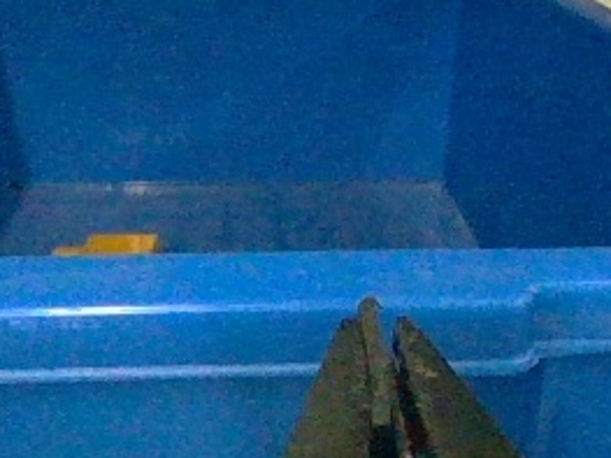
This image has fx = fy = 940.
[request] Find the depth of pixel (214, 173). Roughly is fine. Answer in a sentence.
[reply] Seen from the camera, pixel (214, 173) lies at a depth of 660mm.
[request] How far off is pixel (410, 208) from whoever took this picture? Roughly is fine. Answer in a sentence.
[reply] The scene depth at pixel (410, 208) is 625mm.
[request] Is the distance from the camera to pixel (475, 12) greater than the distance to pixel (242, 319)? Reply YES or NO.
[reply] YES.
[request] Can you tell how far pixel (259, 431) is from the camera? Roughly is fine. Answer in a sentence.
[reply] In camera coordinates, pixel (259, 431) has a depth of 190mm.
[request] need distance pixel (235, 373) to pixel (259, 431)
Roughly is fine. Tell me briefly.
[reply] Straight-line distance, pixel (235, 373) to pixel (259, 431): 21mm.
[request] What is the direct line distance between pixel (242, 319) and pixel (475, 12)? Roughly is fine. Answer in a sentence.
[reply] The distance from pixel (242, 319) to pixel (475, 12) is 460mm.
